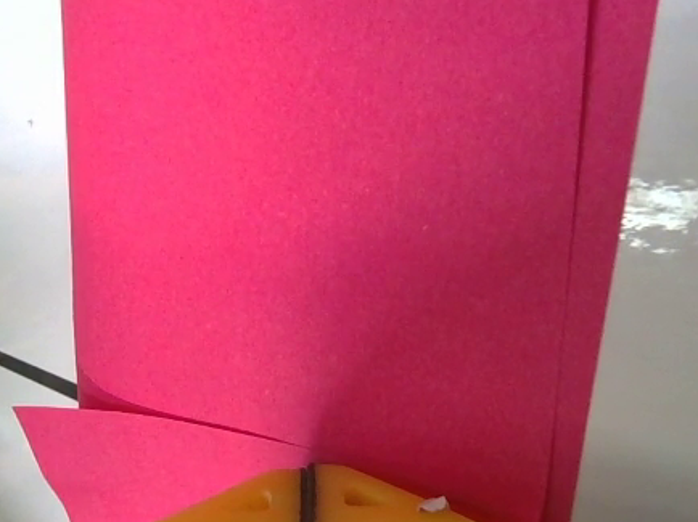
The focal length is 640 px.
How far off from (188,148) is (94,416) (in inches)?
2.48

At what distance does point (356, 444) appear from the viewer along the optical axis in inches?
3.51

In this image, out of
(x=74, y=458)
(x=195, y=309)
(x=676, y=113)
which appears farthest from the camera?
(x=74, y=458)

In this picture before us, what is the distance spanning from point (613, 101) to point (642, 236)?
14 millimetres

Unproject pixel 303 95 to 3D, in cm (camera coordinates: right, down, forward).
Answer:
(-0.6, -2.2, 8.5)

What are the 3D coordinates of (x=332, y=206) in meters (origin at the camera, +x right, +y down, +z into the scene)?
(-0.002, -0.007, 0.085)

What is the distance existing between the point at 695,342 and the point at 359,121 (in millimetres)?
44

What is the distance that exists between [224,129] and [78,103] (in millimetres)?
39

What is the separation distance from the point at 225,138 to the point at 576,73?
1.98 inches

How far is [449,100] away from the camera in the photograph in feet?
0.240

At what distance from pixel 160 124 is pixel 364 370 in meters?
0.052

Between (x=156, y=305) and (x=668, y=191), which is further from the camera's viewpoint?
(x=156, y=305)

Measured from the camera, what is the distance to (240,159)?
0.093 metres

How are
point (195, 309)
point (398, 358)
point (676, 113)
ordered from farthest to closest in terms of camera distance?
point (195, 309), point (398, 358), point (676, 113)

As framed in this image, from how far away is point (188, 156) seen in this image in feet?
0.327

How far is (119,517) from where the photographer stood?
0.126 metres

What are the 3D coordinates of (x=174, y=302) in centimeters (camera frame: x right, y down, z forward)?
(-3.0, 0.7, 10.7)

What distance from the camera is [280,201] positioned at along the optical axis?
0.090m

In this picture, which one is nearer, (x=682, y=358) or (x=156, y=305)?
(x=682, y=358)

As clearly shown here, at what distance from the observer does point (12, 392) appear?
5.95 inches

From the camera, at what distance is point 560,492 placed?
0.241 feet

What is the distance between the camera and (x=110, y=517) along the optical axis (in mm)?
129

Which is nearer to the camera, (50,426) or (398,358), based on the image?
(398,358)
